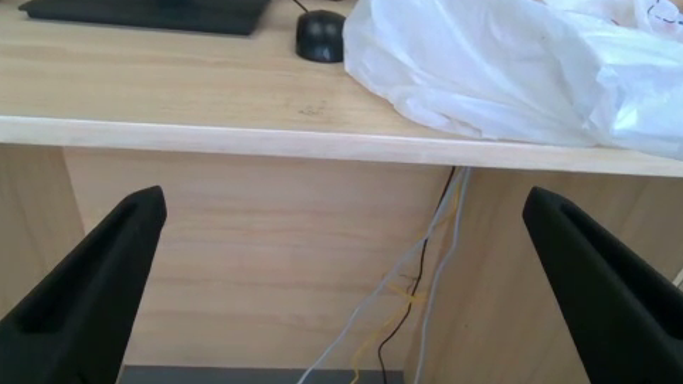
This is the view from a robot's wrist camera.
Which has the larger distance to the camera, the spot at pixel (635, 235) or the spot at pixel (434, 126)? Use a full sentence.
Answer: Out of the spot at pixel (635, 235) and the spot at pixel (434, 126), the one further from the camera is the spot at pixel (635, 235).
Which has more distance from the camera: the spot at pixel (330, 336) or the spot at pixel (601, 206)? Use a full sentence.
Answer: Looking at the spot at pixel (601, 206) and the spot at pixel (330, 336), the one further back is the spot at pixel (330, 336).
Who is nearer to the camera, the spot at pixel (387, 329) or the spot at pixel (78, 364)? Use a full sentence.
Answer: Of the spot at pixel (387, 329) and the spot at pixel (78, 364), the shallower in depth is the spot at pixel (78, 364).
